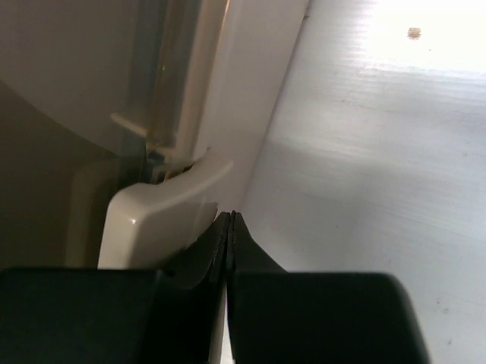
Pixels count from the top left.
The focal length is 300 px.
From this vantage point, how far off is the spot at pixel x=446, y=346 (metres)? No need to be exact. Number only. 0.18
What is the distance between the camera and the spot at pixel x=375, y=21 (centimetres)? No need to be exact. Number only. 15
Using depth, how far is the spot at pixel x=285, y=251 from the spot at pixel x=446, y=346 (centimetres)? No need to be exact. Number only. 11
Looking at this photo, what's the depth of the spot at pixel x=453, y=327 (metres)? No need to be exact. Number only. 0.18
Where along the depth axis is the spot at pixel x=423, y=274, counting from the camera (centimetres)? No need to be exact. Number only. 18
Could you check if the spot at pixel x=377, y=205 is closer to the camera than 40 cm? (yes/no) Yes
